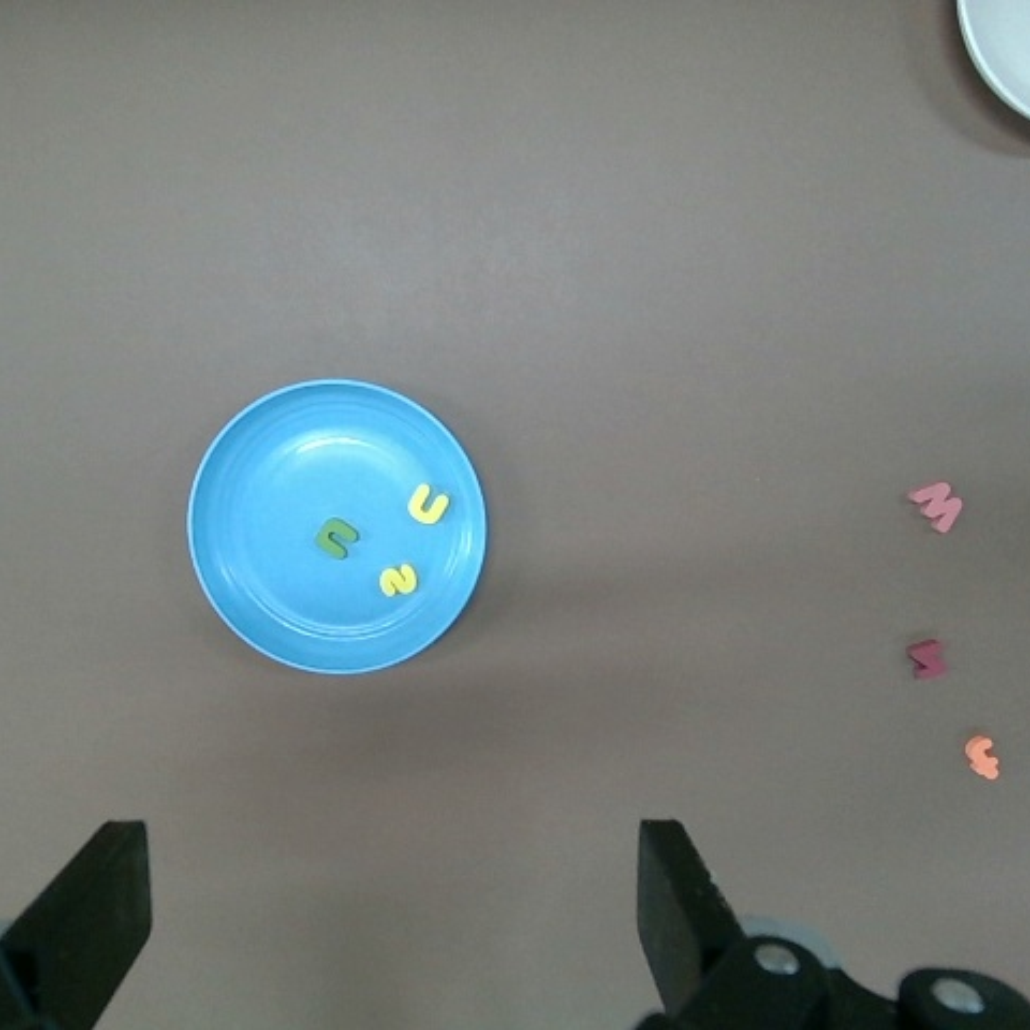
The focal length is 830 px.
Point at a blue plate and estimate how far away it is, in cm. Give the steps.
Location: (340, 567)
Endpoints: (189, 526), (486, 526)
Size in the image = 486 - 189 = 297 px
Real size ≈ 19.6 cm
Distance = focal length * real size / size in the image = 830 * 19.6 / 297 = 54.8 cm
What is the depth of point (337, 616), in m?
0.575
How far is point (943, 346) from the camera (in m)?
0.557
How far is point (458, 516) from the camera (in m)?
0.562
